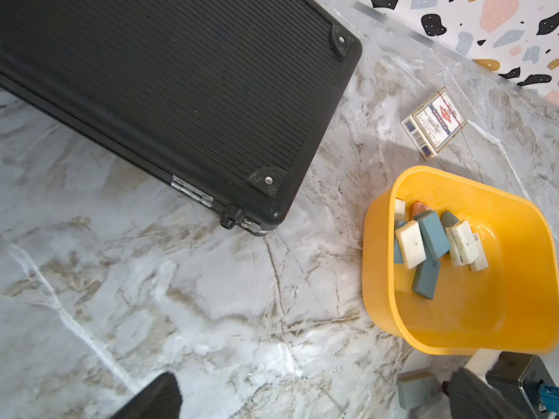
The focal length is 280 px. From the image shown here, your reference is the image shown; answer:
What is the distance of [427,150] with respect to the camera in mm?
340

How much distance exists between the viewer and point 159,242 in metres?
0.24

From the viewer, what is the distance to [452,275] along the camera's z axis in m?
0.32

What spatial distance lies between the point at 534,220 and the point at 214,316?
0.38 m

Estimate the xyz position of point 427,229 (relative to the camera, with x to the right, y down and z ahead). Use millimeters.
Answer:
(159, 20, 281)

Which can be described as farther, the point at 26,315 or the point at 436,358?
the point at 436,358

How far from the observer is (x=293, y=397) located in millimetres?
241

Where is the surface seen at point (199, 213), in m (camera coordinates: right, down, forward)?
(-0.068, 0.004, 0.257)

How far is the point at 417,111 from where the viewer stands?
1.117ft

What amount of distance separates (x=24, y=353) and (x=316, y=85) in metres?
0.28

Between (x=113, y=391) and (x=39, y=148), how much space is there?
0.18m

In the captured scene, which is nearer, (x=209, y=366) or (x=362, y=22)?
(x=209, y=366)

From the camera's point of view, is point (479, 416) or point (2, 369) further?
point (2, 369)

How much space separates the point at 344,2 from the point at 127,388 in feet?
1.54

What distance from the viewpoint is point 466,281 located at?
0.32 metres

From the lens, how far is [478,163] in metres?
0.38

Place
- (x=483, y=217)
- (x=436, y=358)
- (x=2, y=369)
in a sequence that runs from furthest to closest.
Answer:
(x=483, y=217) → (x=436, y=358) → (x=2, y=369)

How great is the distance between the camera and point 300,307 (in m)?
0.26

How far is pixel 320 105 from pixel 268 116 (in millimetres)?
49

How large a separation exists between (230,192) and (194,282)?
8.4cm

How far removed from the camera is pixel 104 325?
0.724ft

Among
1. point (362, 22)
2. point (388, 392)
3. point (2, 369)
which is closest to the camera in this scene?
point (2, 369)

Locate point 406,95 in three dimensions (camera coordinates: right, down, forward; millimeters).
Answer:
(172, -143, 366)
